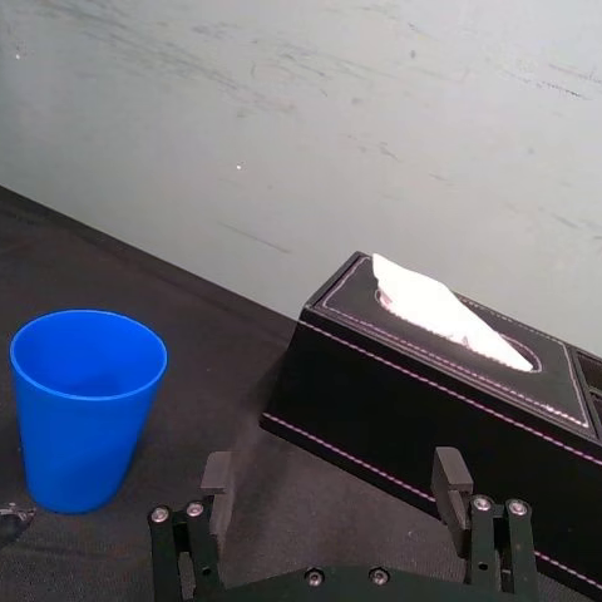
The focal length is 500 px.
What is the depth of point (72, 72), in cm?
73.0
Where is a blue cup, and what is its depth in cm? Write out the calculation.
Pixel: (89, 366)
Edge pixels: (82, 309), (107, 501)
Apparent size = √((107 − 82)² + (501 − 309)²) = 194 px
True size ≈ 9.4 cm
Depth = focal length × true size / apparent size = 500 × 9.4 / 194 = 24.2 cm
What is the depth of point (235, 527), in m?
0.255
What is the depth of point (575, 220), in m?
0.577
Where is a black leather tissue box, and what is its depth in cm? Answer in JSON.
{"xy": [580, 438], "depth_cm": 25.4}
